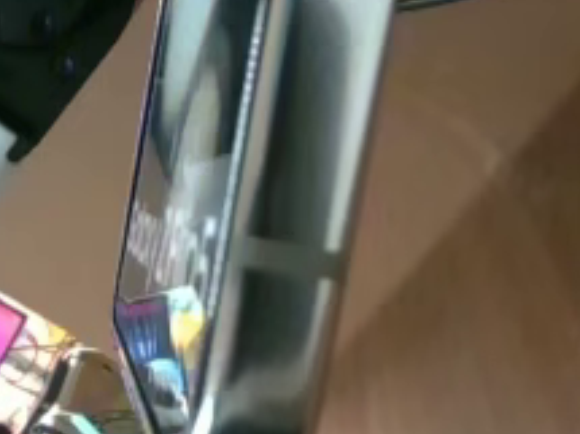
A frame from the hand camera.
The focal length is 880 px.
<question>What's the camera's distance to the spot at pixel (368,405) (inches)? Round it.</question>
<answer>approx. 31 in</answer>
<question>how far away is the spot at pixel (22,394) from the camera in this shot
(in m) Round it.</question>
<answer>approx. 2.54 m</answer>
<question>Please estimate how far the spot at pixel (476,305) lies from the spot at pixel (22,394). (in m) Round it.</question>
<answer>approx. 2.11 m</answer>
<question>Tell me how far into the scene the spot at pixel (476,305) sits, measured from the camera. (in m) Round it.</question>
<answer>approx. 0.72 m</answer>
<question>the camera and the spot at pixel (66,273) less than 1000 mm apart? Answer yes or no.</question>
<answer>yes</answer>
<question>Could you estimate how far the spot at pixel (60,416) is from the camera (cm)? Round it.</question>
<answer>approx. 243 cm</answer>
